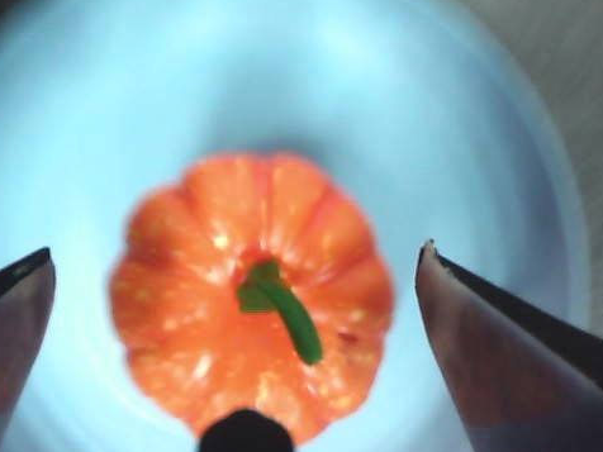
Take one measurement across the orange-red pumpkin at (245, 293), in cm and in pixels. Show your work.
Physical size ≈ 7.0 cm
Edges: (112, 282), (392, 307)
Size in pixels = √((392 − 112)² + (307 − 282)²) = 281 px
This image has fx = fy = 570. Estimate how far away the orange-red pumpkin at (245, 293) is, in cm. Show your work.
Depth = focal length × physical size / size in pixels = 570 × 7.0 / 281 = 14.2 cm
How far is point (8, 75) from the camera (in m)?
0.188
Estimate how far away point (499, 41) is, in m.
0.203
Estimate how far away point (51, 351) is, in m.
0.195
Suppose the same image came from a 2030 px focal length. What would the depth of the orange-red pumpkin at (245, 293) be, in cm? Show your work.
Depth = focal length × physical size / size in pixels = 2030 × 7.0 / 281 = 50.6 cm
